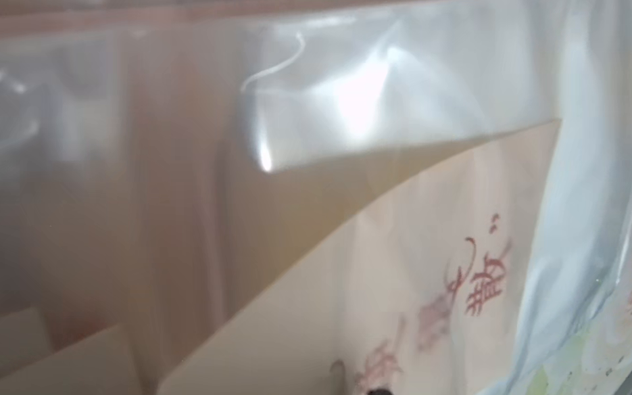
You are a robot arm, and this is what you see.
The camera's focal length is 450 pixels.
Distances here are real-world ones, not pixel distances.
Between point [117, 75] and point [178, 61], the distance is 1.0 cm.
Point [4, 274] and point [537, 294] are 15.8 cm apart.
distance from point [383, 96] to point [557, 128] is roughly 7.1 cm
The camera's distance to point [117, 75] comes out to 6.8 cm.
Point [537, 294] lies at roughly 16.4 cm from the camera.
